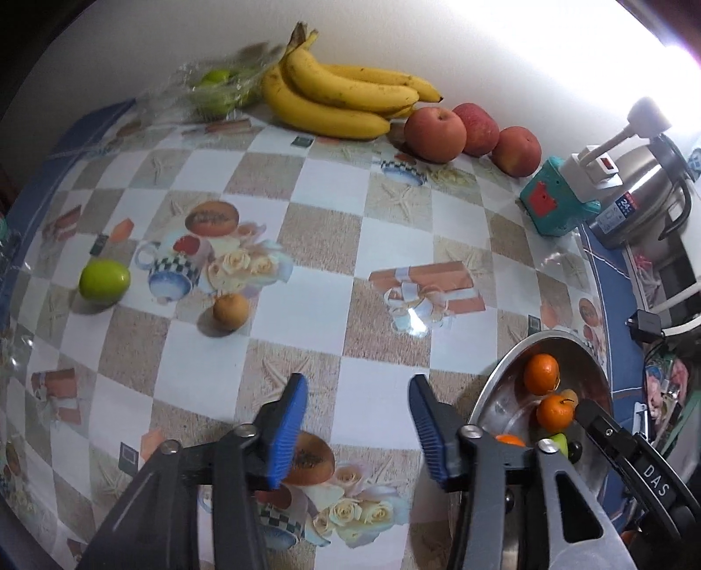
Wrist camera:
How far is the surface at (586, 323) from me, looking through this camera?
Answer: 24.9 centimetres
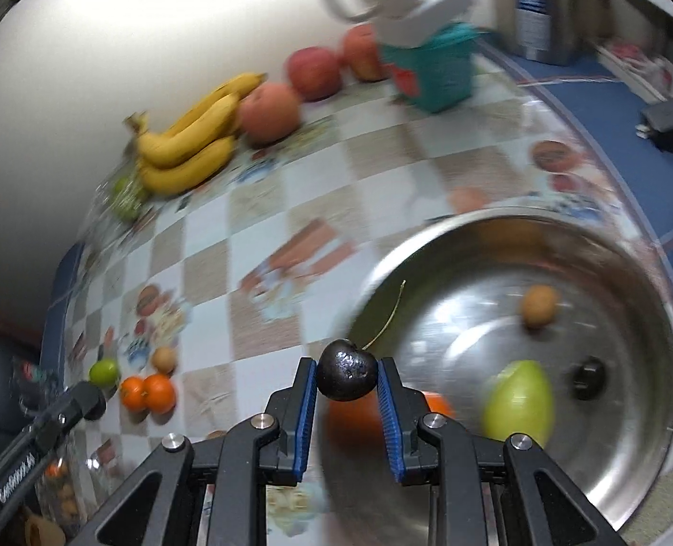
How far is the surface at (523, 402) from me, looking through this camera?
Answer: 11.2 centimetres
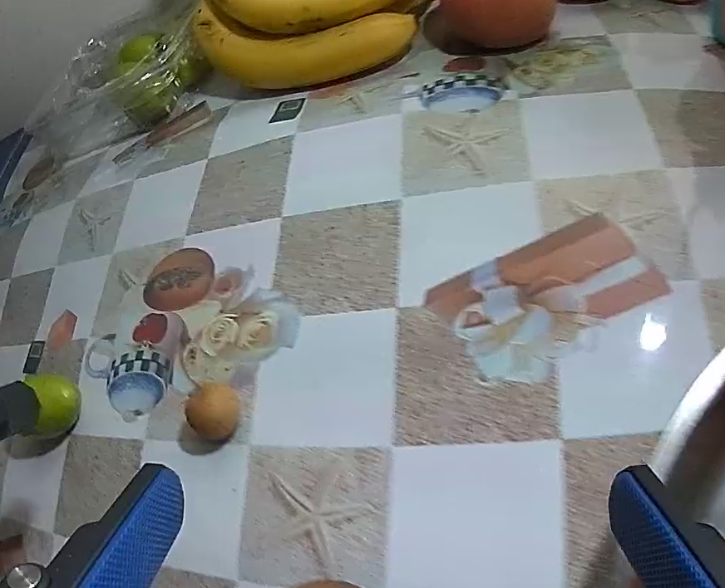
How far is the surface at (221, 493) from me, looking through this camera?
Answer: 21.2 centimetres
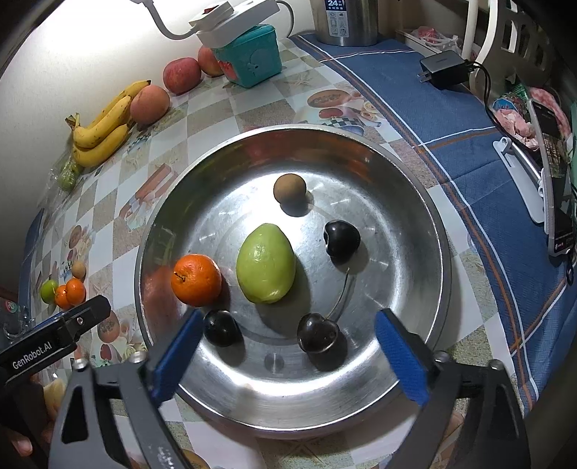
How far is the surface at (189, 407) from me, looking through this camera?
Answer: 13.5 centimetres
